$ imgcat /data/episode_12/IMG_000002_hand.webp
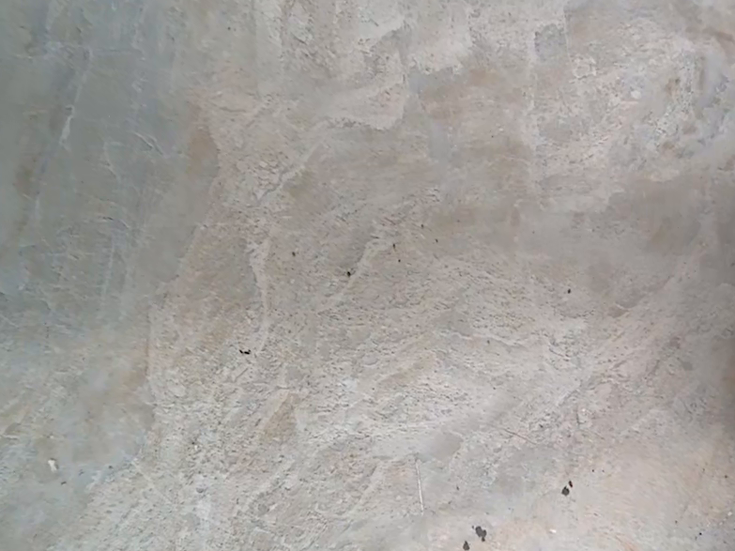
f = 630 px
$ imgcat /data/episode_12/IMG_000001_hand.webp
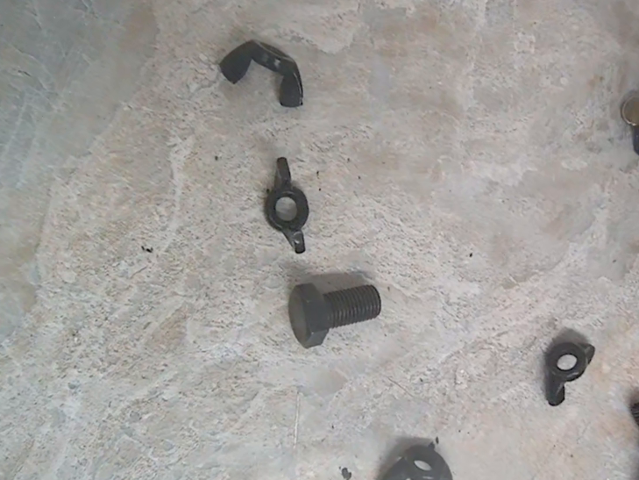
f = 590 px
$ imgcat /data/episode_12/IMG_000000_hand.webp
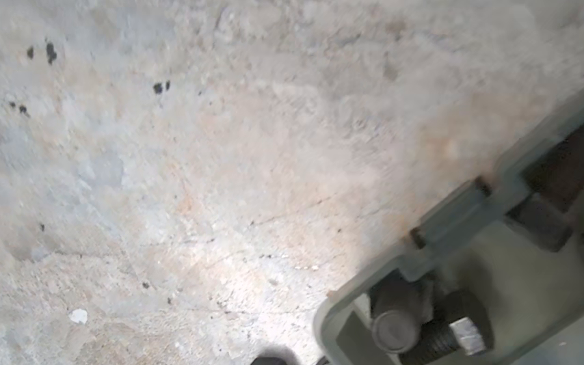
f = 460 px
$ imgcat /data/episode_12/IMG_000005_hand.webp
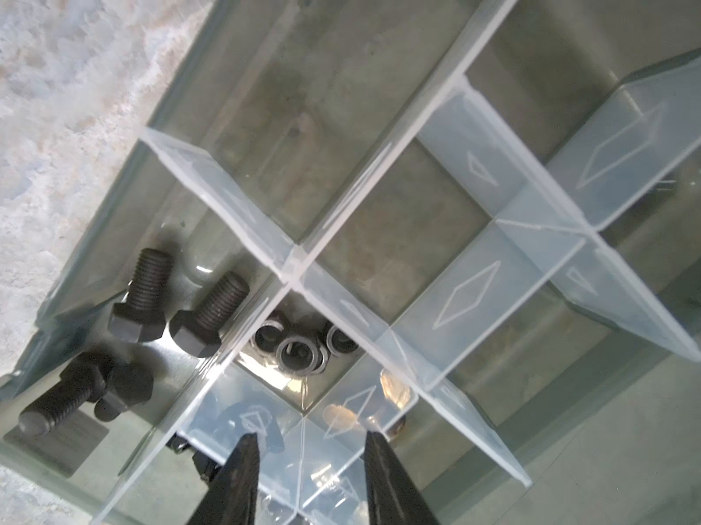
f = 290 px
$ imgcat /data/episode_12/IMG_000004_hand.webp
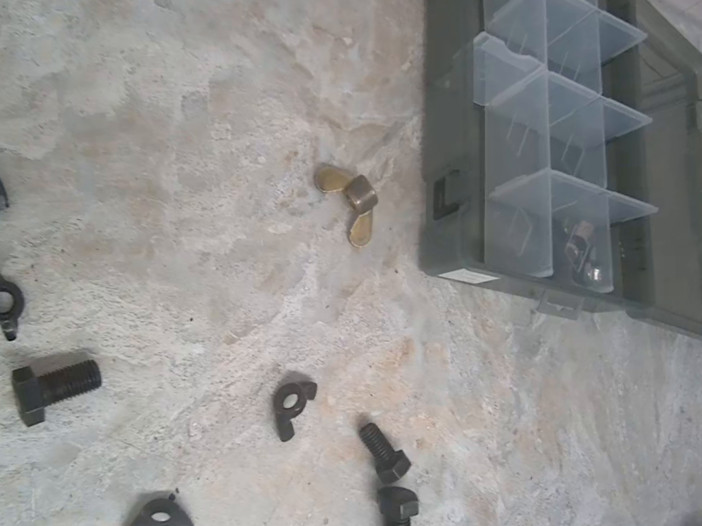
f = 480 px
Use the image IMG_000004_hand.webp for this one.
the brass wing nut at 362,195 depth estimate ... 33.1 centimeters
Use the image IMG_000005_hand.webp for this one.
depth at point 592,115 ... 15.2 centimeters
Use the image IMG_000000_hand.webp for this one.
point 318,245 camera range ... 18.5 centimeters
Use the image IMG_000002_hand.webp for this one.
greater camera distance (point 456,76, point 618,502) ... point 456,76
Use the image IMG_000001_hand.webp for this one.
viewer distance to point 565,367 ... 30.9 centimeters
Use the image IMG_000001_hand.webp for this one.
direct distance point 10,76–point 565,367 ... 29.5 centimeters
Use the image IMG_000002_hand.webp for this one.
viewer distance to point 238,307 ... 30.9 centimeters
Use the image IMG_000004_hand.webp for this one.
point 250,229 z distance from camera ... 30.1 centimeters
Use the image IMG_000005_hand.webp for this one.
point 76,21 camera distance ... 11.9 centimeters
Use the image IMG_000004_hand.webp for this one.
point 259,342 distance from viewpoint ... 28.8 centimeters
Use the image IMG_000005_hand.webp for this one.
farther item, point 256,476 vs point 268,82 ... point 268,82
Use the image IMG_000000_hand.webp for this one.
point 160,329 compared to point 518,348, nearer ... point 518,348
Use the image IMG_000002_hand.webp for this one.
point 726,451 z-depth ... 28.5 centimeters
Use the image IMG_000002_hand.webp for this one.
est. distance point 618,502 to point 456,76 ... 21.9 centimeters
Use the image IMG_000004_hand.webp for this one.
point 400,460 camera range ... 30.6 centimeters
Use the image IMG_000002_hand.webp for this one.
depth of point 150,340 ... 30.7 centimeters
